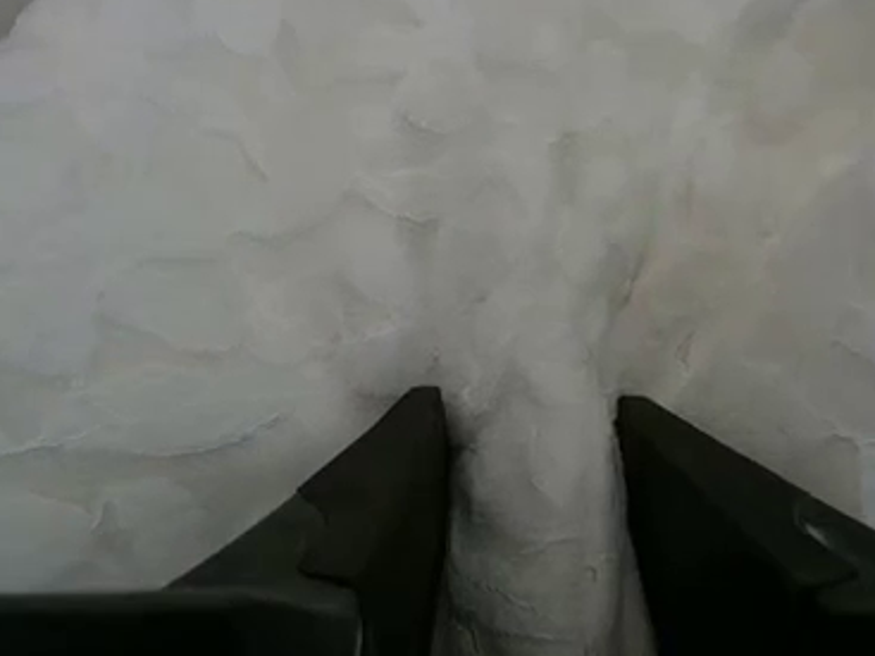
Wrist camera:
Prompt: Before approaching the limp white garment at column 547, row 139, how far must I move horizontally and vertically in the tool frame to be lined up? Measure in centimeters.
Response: Right: 0.4 cm, up: 3.9 cm

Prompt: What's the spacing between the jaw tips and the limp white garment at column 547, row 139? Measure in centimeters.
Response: About 4.4 cm

